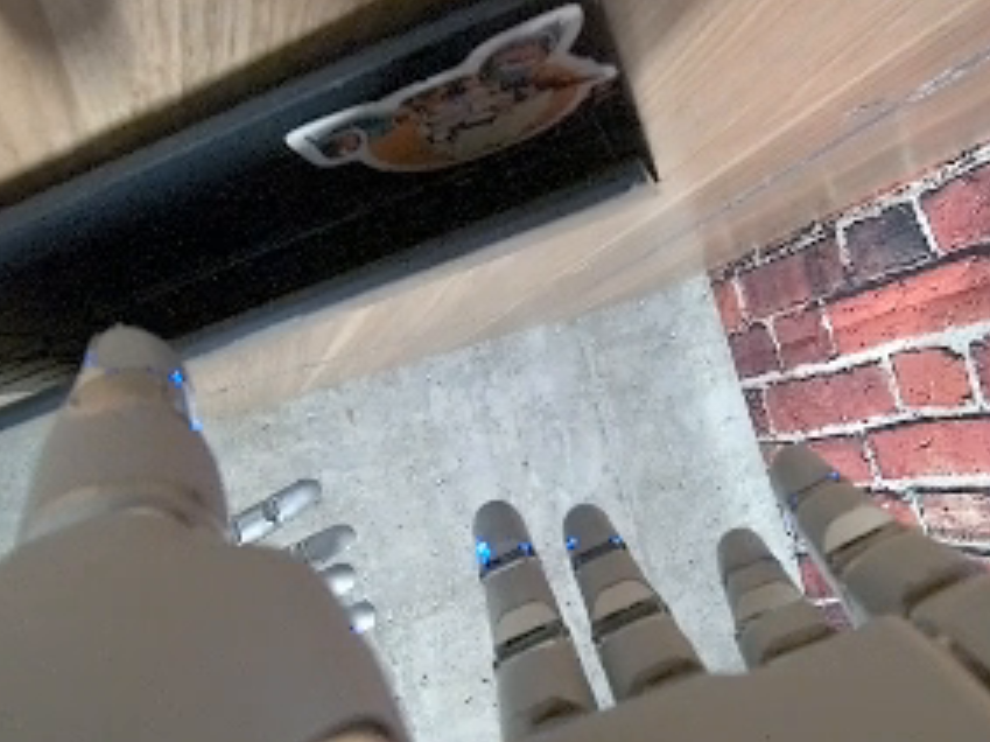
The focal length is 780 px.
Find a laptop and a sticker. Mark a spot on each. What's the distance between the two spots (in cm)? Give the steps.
Laptop: pixel (169, 222), depth ≈ 20.6 cm
Sticker: pixel (456, 96), depth ≈ 18.4 cm
Difference in the image plane ≈ 8.2 cm
Depth difference = 20.6 - 18.4 = 2.2 cm
Distance = √(difference in the image plane² + depth difference²) = √(8.2² + 2.2²) = 8.5 cm
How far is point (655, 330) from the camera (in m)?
1.062
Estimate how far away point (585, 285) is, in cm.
71.6
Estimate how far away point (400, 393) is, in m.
0.965
